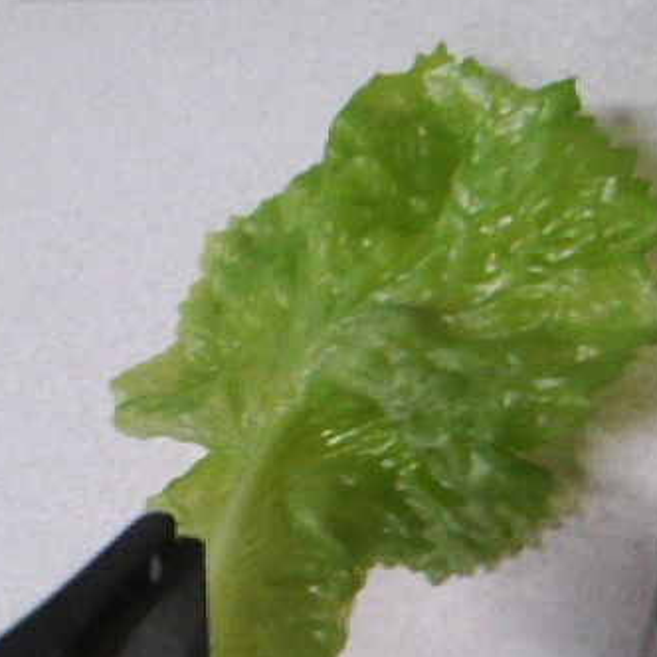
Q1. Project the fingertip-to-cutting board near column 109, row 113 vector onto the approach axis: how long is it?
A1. About 0.195 m.

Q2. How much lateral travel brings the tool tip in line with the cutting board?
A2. From here, 0.094 m to the left.

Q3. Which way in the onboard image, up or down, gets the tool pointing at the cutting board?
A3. It has to go up to point at the cutting board.

